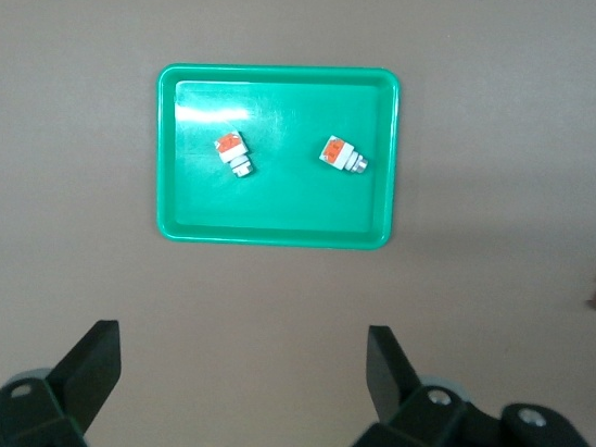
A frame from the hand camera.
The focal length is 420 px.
(1) Is the breadth of the green tray smaller than 240 mm? (Y/N)
Solution: N
